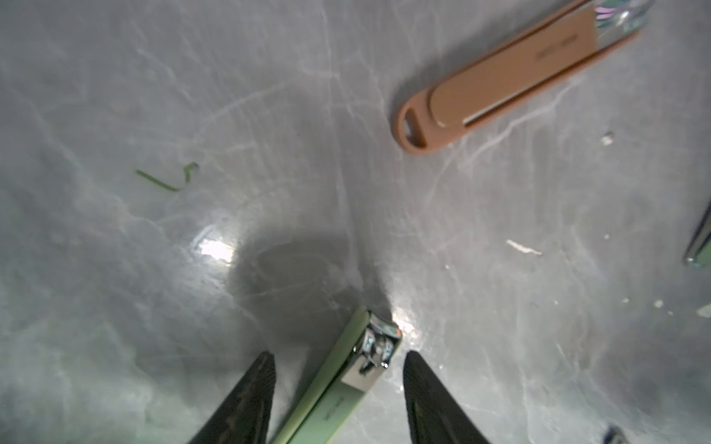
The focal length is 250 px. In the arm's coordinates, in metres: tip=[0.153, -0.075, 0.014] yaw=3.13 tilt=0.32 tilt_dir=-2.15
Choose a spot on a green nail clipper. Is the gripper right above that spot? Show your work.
Green nail clipper: at (334, 403)
Where the gripper would land: (343, 364)
Error right in the picture: about -0.003 m
Error up in the picture: about -0.017 m
Picture right, in the arm's axes = (cos(yaw), sin(yaw)) = (cos(3.13), sin(3.13)) = (-1.000, 0.012)
Picture up, in the arm's axes = (-sin(yaw), cos(yaw)) = (-0.012, -1.000)
Move = error right * picture right + error up * picture up = -0.003 * (-1.000, 0.012) + (-0.017) * (-0.012, -1.000) = (0.003, 0.017) m
Target = tip + move = (0.153, -0.075) + (0.003, 0.017) = (0.156, -0.058) m
Length of the move = sqrt(0.003^2 + 0.017^2) = 0.017 m
Lined up (within 0.02 m)? 0.017 < 0.02, so yes
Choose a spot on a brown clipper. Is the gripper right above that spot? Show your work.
Brown clipper: at (500, 80)
Where the gripper would land: (343, 364)
Error right in the picture: about 0.051 m
Error up in the picture: about 0.096 m
Picture right, in the arm's axes = (cos(yaw), sin(yaw)) = (cos(3.13), sin(3.13)) = (-1.000, 0.012)
Picture up, in the arm's axes = (-sin(yaw), cos(yaw)) = (-0.012, -1.000)
Move = error right * picture right + error up * picture up = 0.051 * (-1.000, 0.012) + 0.096 * (-0.012, -1.000) = (-0.052, -0.095) m
Target = tip + move = (0.153, -0.075) + (-0.052, -0.095) = (0.101, -0.170) m
Length of the move = sqrt((-0.052)^2 + (-0.095)^2) = 0.108 m
Lined up (within 0.02 m)? 0.108 >= 0.02, so no
